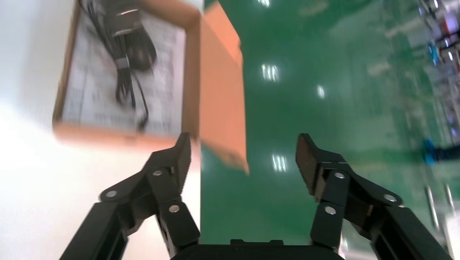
true length of the mouse (centimeters): 6.3
d(the mouse seen at column 141, row 51, the box seen at column 213, row 102) (centimeters): 14.0
the box depth (centimeters): 40.9
